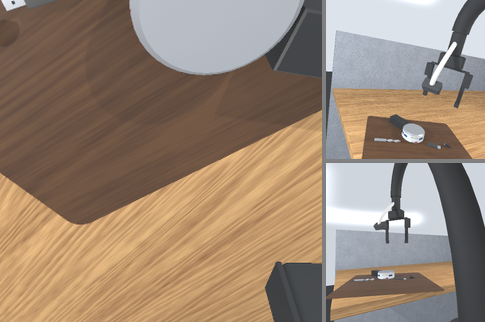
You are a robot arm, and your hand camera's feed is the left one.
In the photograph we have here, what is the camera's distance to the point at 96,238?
40.3 centimetres

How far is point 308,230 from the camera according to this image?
0.422 metres

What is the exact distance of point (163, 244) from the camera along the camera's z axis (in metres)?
0.419

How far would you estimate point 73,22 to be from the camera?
24.9 cm

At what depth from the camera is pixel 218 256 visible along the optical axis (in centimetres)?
44.2

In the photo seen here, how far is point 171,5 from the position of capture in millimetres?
212

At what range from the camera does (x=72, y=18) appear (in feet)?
0.811

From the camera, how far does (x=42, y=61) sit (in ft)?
0.867

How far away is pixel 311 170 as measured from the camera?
362 mm
